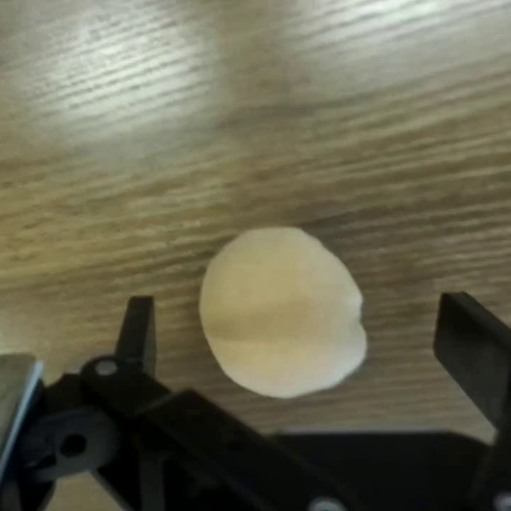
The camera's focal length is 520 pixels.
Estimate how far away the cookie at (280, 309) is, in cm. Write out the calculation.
Real span ≈ 5.7 cm
Opposite edges: (272, 227), (290, 397)
Span in pixels = √((290 - 272)² + (397 - 227)²) = 171 px
Depth = focal length × real span / span in pixels = 520 × 5.7 / 171 = 17.3 cm
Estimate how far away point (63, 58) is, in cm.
18.7
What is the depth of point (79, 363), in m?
0.20
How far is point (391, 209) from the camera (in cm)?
17.3
